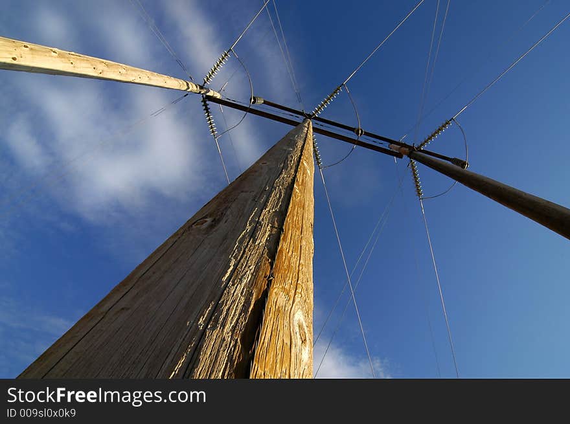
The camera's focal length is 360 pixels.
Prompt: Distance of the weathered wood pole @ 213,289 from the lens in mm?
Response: The weathered wood pole @ 213,289 appears at a camera distance of 530 millimeters.

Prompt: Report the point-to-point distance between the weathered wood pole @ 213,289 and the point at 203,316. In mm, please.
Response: From the weathered wood pole @ 213,289 to the point at 203,316 it is 42 millimeters.

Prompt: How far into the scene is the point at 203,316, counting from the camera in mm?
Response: The z-distance from the camera to the point at 203,316 is 506 millimeters.

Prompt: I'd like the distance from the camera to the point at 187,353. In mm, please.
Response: In this image, the depth of the point at 187,353 is roughly 482 millimeters.

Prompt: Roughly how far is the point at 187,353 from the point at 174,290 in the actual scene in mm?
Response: Measured in 3D, the distance from the point at 187,353 to the point at 174,290 is 96 millimeters.

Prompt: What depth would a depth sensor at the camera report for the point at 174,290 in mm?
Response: The point at 174,290 is at a depth of 534 millimeters.

